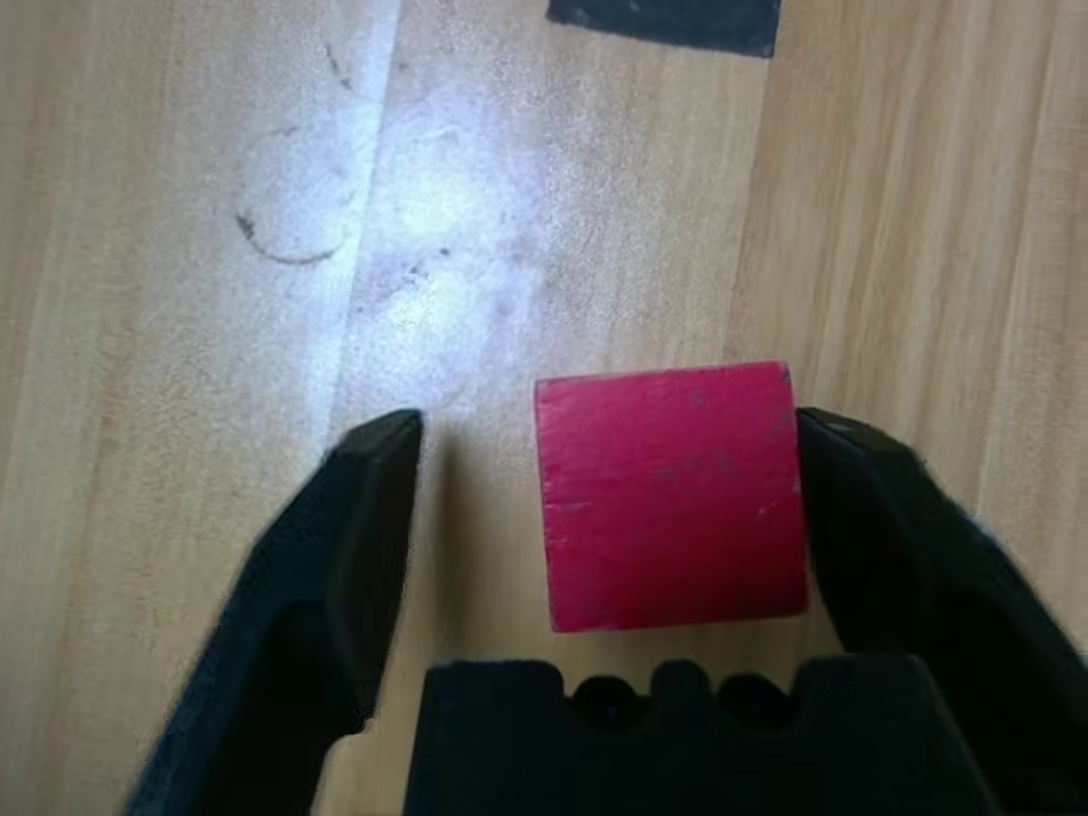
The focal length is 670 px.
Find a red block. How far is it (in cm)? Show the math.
Location: (667, 495)
Endpoints: (542, 508), (799, 488)
Apparent size = √((799 − 542)² + (508 − 488)²) = 258 px
Actual size ≈ 3.9 cm
Distance from the camera = focal length × actual size ÷ apparent size = 670 × 3.9 ÷ 258 = 10.1 cm
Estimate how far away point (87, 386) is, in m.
0.144
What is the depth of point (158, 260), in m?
0.144
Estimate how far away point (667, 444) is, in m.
0.100
